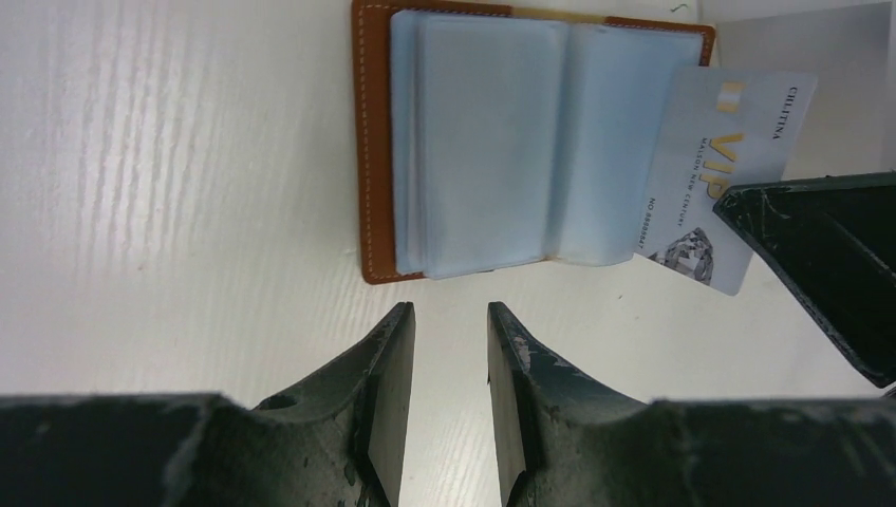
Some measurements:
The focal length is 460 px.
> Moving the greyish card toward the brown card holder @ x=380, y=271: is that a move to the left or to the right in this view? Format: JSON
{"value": "left"}
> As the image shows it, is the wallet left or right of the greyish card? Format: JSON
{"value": "left"}
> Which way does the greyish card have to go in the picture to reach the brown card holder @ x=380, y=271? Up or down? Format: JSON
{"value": "down"}
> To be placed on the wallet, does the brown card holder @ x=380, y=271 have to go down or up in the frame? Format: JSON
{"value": "up"}
